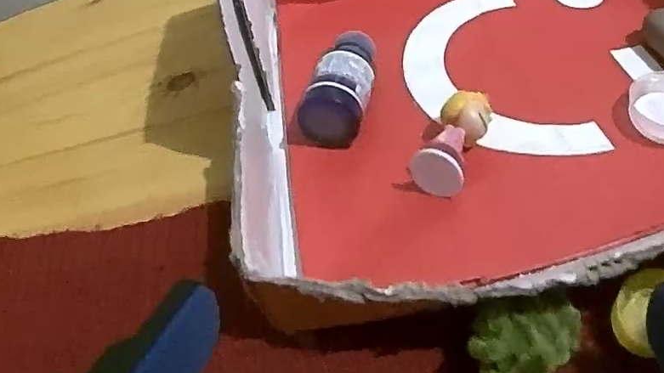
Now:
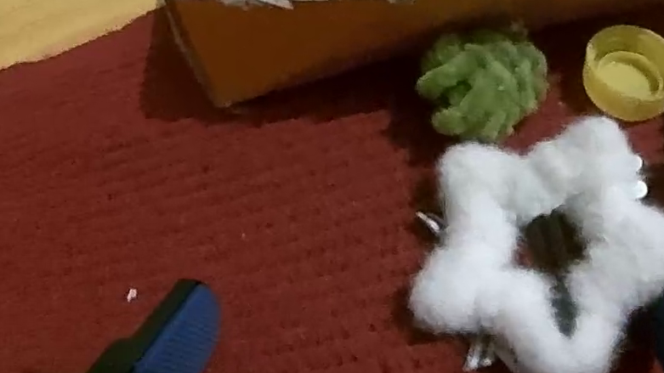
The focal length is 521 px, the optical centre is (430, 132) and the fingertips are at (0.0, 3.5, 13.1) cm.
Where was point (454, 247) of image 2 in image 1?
out of view
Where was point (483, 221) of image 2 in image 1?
out of view
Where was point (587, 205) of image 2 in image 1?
out of view
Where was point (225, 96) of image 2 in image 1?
[289, 326]
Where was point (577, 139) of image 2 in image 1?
out of view
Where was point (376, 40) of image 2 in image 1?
[433, 307]
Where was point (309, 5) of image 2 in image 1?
[380, 303]
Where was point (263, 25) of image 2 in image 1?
[335, 307]
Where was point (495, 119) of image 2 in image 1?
out of view
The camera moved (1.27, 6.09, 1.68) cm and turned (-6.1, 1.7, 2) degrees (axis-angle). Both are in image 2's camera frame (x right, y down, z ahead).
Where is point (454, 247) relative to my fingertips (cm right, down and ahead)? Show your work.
Same point in image 1: out of view, so can't triangulate
Depth by eye ~ 11.4 cm
Right of the camera = (x - centre x) * depth / focal length = (454 - 430) * 11.4 / 521 = 0.5 cm
Down from the camera = (y - centre y) * depth / focal length = (247 - 132) * 11.4 / 521 = 2.5 cm
Offset = (right, down, depth) - fingertips = (0.5, 2.5, 11.4) - (0.0, 3.5, 13.1) = (0.5, -1.0, -1.7) cm
Between the fingers? maybe
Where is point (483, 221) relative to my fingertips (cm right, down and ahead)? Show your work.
Same point in image 1: out of view, so can't triangulate
Depth by eye ~ 11.6 cm
Right of the camera = (x - centre x) * depth / focal length = (483 - 430) * 11.6 / 521 = 1.2 cm
Down from the camera = (y - centre y) * depth / focal length = (221 - 132) * 11.6 / 521 = 2.0 cm
Offset = (right, down, depth) - fingertips = (1.2, 2.0, 11.6) - (0.0, 3.5, 13.1) = (1.2, -1.5, -1.5) cm
Between the fingers? maybe
